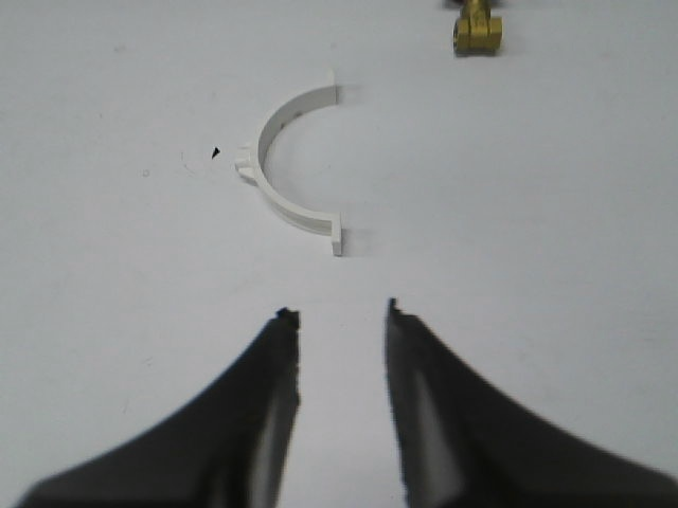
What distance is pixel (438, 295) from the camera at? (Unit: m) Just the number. 0.320
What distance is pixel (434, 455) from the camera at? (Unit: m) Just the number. 0.081
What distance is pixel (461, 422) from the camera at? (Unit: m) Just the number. 0.073
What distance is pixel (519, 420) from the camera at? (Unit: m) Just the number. 0.074
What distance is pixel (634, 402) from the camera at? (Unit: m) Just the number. 0.283
